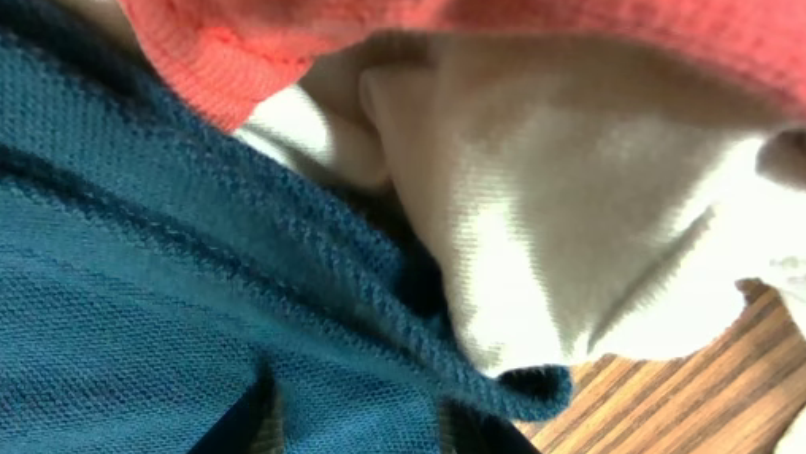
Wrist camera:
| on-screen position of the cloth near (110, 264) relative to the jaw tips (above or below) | above |
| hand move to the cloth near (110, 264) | 1.5 inches left, 1.3 inches up, 0.3 inches back |
